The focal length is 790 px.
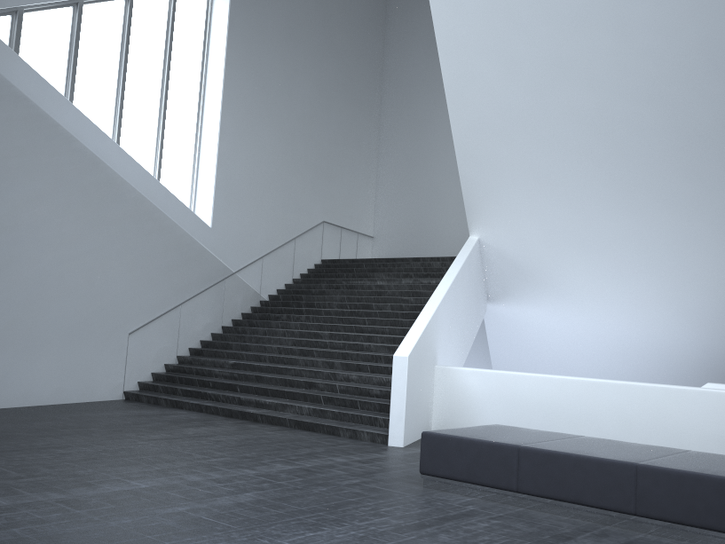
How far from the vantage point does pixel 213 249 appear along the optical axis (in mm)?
17993

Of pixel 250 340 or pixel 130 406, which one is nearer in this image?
pixel 130 406

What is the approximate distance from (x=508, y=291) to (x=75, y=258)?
8978 mm

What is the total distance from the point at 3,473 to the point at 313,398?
19.6ft

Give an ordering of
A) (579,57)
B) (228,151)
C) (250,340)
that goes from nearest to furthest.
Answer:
(579,57), (250,340), (228,151)

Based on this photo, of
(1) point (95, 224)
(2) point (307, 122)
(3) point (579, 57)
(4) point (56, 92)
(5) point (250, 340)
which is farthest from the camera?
(2) point (307, 122)

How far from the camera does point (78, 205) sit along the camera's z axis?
1437 cm

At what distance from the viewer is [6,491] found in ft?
23.1

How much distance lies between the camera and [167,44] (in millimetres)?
17216

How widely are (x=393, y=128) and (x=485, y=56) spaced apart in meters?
13.0

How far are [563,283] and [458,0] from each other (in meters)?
6.40

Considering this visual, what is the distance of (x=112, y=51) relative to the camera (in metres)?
15.8

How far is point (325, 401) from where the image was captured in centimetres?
1299

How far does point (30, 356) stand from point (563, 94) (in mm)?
9770

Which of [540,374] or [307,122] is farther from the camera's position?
[307,122]

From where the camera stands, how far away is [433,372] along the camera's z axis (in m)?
12.7

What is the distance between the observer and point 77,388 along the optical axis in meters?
14.5

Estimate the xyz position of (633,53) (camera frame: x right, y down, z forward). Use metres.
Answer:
(3.77, -3.04, 10.73)

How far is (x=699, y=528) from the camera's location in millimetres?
6886

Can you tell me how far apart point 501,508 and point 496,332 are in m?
12.1

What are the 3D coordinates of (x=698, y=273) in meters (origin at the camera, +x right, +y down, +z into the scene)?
(5.71, 0.03, 13.11)

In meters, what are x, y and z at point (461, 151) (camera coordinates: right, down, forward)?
(1.88, -2.30, 14.86)

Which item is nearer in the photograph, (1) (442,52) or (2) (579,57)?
(2) (579,57)
